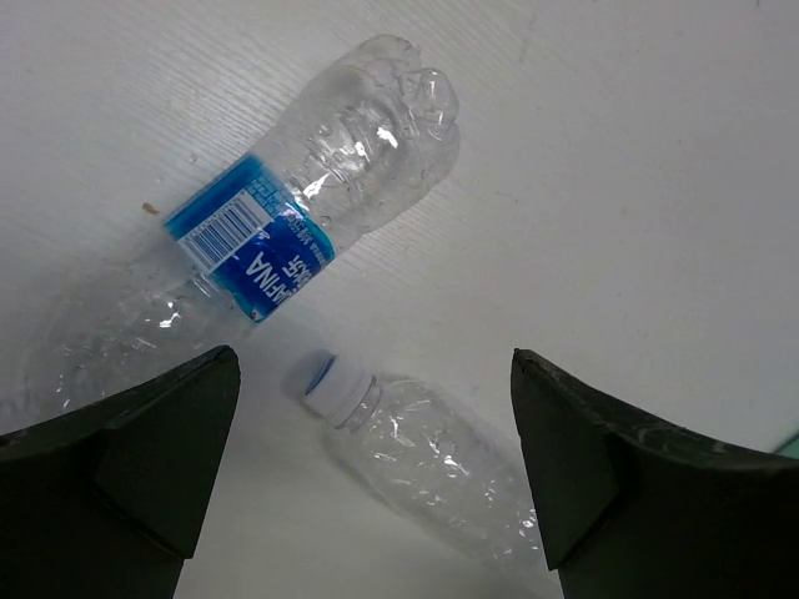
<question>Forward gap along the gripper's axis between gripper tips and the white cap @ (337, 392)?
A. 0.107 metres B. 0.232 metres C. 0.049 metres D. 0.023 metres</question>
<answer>C</answer>
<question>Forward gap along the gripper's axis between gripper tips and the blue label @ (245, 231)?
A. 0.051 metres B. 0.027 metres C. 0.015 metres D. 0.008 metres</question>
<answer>A</answer>
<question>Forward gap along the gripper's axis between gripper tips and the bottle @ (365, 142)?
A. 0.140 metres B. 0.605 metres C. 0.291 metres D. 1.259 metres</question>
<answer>A</answer>
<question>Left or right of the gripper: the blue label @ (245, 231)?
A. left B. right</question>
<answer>A</answer>
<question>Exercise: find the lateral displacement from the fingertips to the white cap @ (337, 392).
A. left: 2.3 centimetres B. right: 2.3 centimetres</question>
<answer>A</answer>
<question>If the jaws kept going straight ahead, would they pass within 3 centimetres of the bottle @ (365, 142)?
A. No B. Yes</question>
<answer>B</answer>
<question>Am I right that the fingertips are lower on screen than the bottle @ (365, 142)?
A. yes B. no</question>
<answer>A</answer>
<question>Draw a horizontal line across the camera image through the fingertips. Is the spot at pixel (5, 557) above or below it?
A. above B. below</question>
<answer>B</answer>
